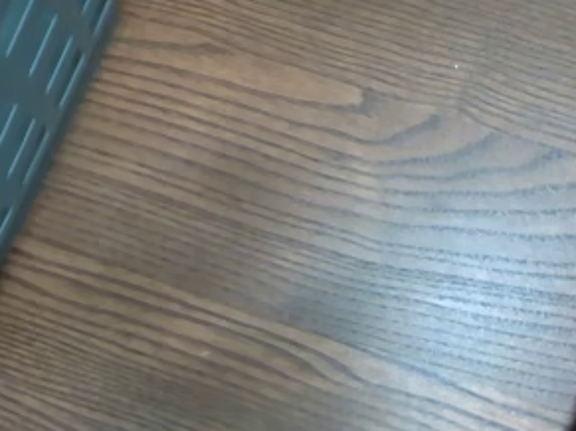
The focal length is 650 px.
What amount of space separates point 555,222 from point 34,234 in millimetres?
255

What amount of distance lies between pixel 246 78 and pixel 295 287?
10.9 centimetres

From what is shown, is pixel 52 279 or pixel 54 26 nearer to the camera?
pixel 54 26

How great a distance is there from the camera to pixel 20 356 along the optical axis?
0.312 meters

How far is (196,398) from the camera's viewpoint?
0.307 m

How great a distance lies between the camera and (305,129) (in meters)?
0.322

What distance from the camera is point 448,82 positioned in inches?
12.71

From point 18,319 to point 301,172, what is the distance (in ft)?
0.507

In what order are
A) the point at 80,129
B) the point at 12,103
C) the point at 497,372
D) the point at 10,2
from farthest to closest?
the point at 80,129
the point at 497,372
the point at 12,103
the point at 10,2

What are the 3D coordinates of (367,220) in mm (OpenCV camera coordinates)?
(39, 2, 315)

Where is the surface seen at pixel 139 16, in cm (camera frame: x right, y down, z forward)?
(-7.8, -10.4, 33.2)

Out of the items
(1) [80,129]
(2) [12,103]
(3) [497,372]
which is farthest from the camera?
(1) [80,129]

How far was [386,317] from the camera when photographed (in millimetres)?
309

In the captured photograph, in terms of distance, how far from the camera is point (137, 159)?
1.056 ft

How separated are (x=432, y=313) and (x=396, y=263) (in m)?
0.029

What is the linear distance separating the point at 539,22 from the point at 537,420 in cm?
19.7

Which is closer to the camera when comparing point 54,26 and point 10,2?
point 10,2

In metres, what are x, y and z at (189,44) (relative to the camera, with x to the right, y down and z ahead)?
(-0.051, -0.089, 0.329)

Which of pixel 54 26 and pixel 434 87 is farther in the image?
pixel 434 87

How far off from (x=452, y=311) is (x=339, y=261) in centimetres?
5.8

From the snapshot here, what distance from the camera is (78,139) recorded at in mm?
324

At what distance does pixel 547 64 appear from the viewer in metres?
0.323

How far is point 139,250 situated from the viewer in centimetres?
31.6
